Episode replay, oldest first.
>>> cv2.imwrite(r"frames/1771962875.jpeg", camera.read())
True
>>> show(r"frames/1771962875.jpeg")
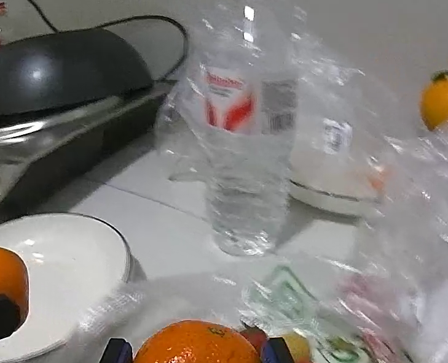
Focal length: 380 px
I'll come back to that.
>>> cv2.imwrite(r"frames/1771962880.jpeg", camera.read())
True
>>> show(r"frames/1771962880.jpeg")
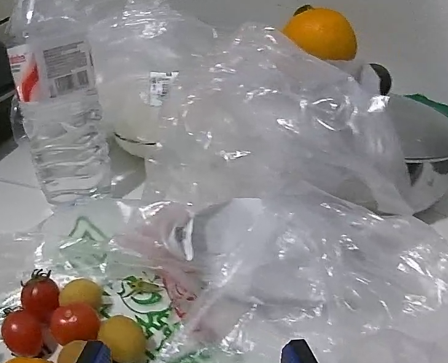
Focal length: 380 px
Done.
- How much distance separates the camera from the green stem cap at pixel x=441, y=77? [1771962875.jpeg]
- 459 mm
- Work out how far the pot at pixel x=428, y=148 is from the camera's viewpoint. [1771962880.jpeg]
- 293 mm
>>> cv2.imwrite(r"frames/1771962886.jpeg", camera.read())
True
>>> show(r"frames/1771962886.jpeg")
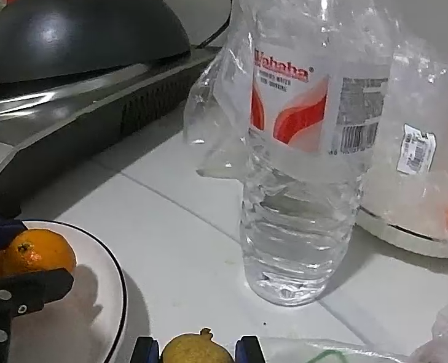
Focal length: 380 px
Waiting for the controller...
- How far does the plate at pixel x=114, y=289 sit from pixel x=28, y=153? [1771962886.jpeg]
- 145 mm
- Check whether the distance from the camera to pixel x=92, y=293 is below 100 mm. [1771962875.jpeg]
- No
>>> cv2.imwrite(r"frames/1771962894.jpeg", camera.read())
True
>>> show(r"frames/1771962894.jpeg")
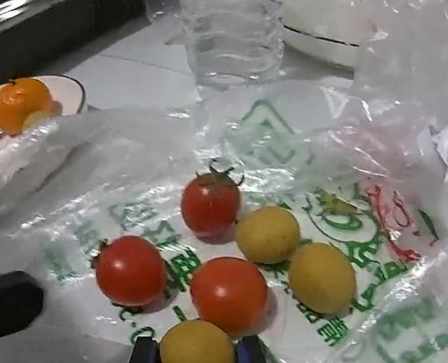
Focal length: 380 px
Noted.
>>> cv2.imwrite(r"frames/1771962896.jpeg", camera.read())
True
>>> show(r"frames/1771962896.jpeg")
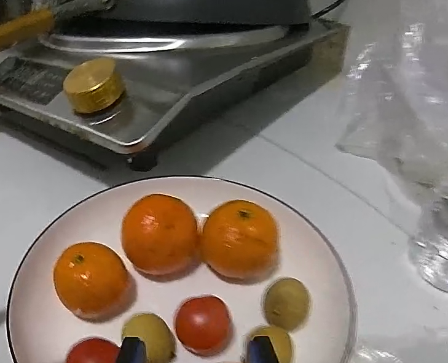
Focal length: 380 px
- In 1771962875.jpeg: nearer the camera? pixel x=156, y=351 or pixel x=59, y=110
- Pixel x=156, y=351
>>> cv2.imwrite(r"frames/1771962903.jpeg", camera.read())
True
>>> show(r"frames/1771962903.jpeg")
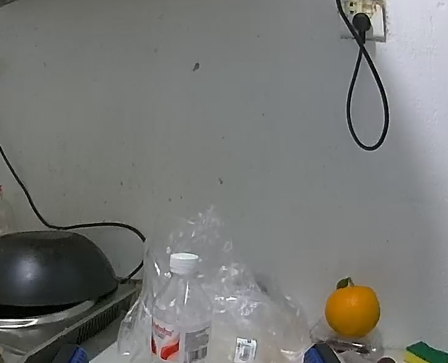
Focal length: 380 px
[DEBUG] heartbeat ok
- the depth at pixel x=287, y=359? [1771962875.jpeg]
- 99 mm
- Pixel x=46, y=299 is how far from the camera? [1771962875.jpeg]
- 256 mm
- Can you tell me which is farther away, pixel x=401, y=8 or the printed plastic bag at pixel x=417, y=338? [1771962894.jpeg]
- Pixel x=401, y=8
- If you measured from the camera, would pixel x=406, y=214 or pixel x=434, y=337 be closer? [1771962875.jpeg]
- Pixel x=434, y=337
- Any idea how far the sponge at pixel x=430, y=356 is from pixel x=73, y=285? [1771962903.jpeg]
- 653 mm
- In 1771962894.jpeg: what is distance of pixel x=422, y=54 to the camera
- 152 mm
